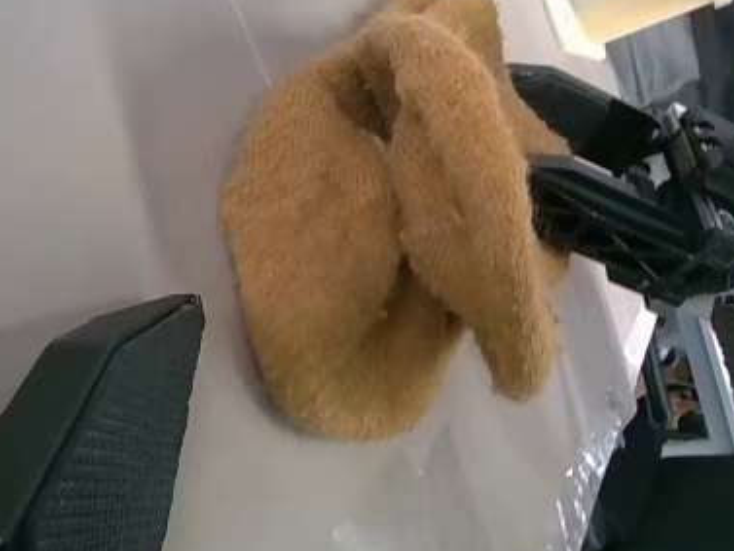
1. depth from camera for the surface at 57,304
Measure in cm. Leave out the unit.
9.3
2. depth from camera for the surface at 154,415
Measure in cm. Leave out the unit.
8.4
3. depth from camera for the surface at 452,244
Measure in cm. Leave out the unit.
12.5
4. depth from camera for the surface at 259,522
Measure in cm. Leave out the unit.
11.3
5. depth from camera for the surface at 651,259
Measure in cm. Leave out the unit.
23.6
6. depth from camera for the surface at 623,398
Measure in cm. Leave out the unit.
33.2
